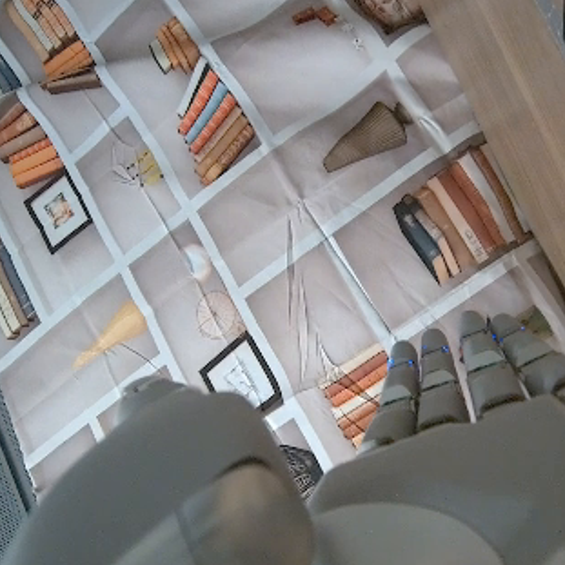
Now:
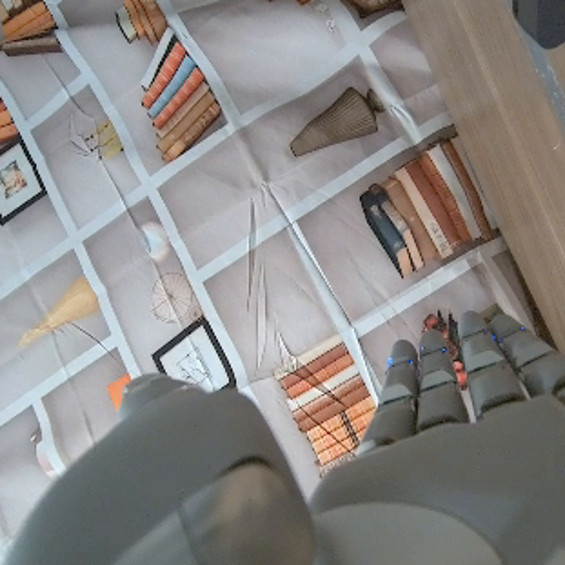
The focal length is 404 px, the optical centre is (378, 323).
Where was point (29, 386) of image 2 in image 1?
[85, 405]
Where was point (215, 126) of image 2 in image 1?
[249, 148]
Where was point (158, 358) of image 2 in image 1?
[206, 374]
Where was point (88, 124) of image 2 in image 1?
[128, 153]
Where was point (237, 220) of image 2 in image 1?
[274, 237]
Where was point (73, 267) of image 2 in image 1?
[121, 291]
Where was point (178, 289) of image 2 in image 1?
[222, 307]
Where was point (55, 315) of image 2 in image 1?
[106, 337]
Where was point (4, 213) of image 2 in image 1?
[54, 243]
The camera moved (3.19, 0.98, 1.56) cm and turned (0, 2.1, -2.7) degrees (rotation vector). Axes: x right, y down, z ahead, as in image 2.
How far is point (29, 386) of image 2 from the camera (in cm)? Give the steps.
Match in image 1: (85, 405)
Lens distortion: small, but non-square pixels can throw off triangulation
Estimated depth ≈ 59.9 cm
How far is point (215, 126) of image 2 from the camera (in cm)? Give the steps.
Match in image 1: (249, 148)
Lens distortion: small, but non-square pixels can throw off triangulation
Estimated depth ≈ 57.2 cm
